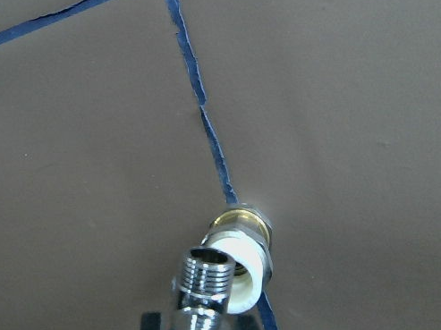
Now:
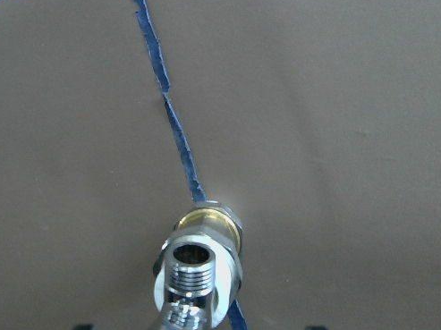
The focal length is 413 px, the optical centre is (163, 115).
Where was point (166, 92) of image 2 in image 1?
[203, 105]
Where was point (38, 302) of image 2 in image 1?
[85, 292]
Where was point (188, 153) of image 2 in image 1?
[222, 159]
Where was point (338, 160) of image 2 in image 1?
[360, 168]
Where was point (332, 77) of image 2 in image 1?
[354, 92]
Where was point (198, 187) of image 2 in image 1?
[231, 190]
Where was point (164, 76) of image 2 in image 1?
[201, 90]
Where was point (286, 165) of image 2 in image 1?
[312, 171]
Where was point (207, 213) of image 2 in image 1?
[240, 213]
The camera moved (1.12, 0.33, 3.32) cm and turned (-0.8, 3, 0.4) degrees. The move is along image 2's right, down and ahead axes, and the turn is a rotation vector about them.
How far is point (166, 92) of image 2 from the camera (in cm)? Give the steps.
In image 1: (203, 105)
Lens distortion: small
Without the rotation = (203, 105) rotated by (0.8, -3, -0.4) degrees = (181, 99)
Disparity in x = 181 − 166 = 15 px
Pixels from centre = 181 − 163 = 18 px
Depth = (focal length × move right − pixels from centre × move ahead) ÷ disparity = (413 × 1.12 − 18 × 3.32) ÷ 15 = (462.56 − 59.76) ÷ 15 = 402.8 ÷ 15 = 26.9 cm
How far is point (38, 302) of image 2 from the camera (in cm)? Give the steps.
In image 1: (85, 292)
Lens distortion: small
Without the rotation = (85, 292) rotated by (0.8, -3, -0.4) degrees = (64, 288)
Disparity in x = 64 − 38 = 26 px
Pixels from centre = 64 − 163 = -99 px
Depth = (focal length × move right − pixels from centre × move ahead) ÷ disparity = (413 × 1.12 − (-99) × 3.32) ÷ 26 = (462.56 − (-328.68)) ÷ 26 = 791.24 ÷ 26 = 30.4 cm
